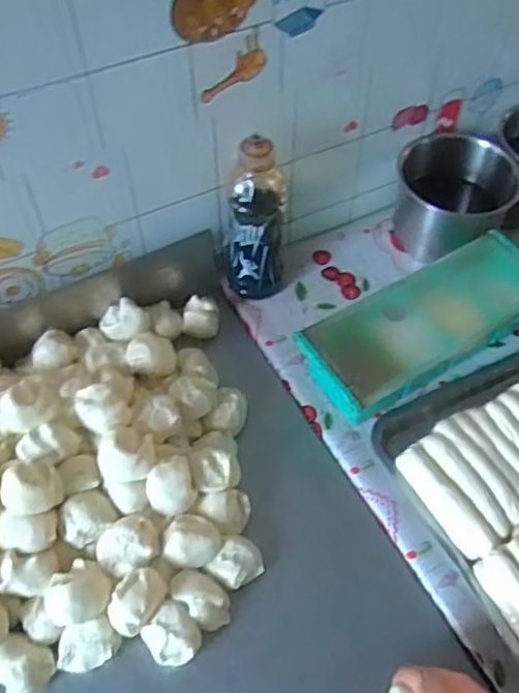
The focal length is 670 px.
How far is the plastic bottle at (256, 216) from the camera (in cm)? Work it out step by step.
Edges: (256, 134), (254, 299)
Real size ≈ 19.5 cm
Size in the image = √((256 - 254)² + (299 - 134)²) = 165 px
Distance from the camera = focal length · real size / size in the image = 670 · 19.5 / 165 = 79.2 cm
